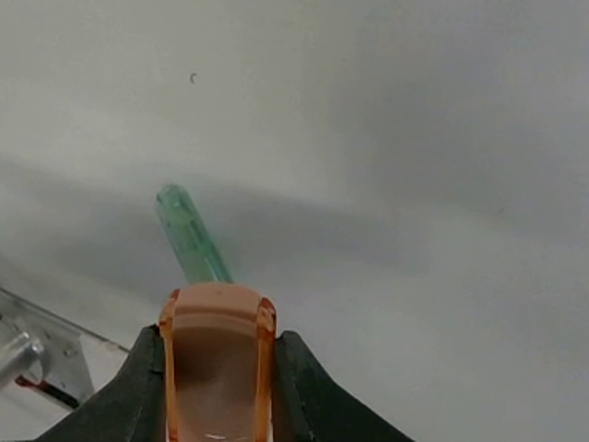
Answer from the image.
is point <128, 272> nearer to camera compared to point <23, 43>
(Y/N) N.
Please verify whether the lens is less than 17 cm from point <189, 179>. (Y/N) N.
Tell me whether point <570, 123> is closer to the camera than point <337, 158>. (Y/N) Y.
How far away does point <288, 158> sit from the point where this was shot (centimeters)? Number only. 30.5
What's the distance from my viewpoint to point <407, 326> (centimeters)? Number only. 32.0
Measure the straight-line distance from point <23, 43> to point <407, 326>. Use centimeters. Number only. 27.1
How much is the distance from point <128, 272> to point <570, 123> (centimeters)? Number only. 29.3
